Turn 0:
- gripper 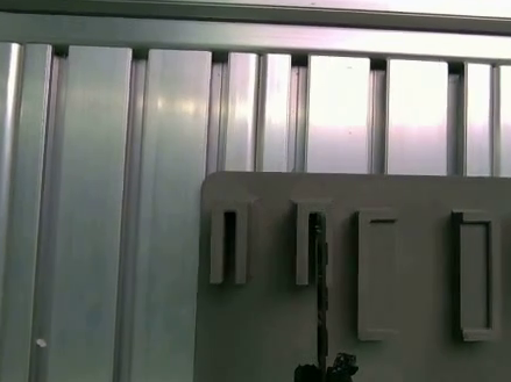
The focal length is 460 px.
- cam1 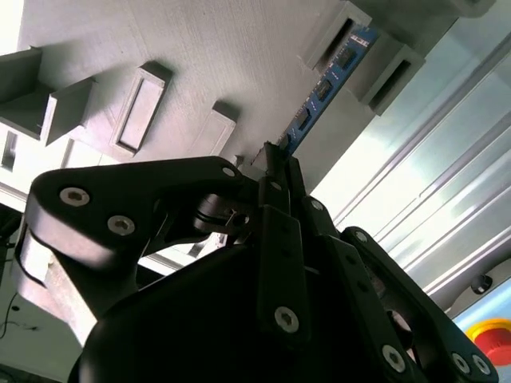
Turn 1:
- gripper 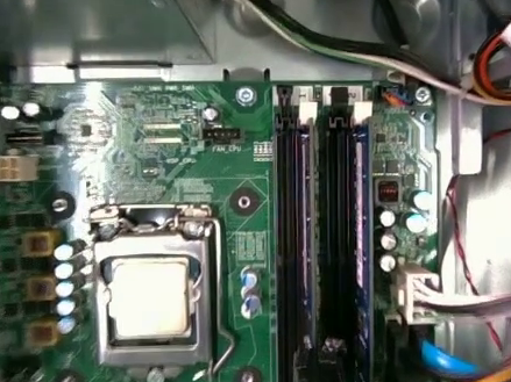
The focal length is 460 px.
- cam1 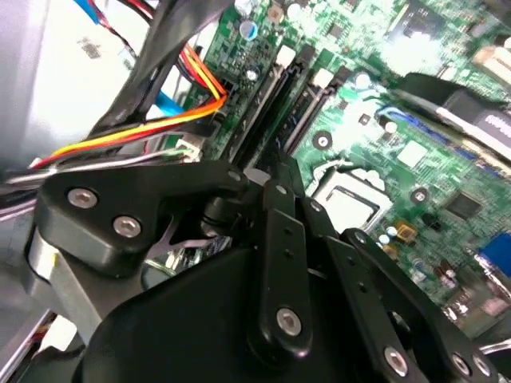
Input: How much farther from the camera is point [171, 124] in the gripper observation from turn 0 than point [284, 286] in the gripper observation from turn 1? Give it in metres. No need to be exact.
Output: 0.04m
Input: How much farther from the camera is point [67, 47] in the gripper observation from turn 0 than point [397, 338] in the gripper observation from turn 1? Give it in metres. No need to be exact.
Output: 0.06m
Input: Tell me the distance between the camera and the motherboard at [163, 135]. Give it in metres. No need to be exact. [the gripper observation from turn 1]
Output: Roughly 0.19m
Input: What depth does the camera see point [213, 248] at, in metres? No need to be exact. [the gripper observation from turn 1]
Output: Roughly 0.19m
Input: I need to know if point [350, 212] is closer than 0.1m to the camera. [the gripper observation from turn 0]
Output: No
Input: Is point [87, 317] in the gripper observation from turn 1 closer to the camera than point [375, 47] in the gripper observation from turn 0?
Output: Yes
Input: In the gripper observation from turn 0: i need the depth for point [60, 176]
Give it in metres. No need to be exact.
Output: Roughly 0.23m
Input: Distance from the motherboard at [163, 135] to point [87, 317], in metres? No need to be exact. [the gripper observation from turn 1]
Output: Roughly 0.08m
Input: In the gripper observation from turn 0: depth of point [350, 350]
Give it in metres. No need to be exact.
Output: Roughly 0.21m
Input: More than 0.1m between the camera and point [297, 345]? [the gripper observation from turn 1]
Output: Yes
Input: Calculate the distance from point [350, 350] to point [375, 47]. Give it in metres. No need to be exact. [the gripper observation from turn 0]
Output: Roughly 0.15m
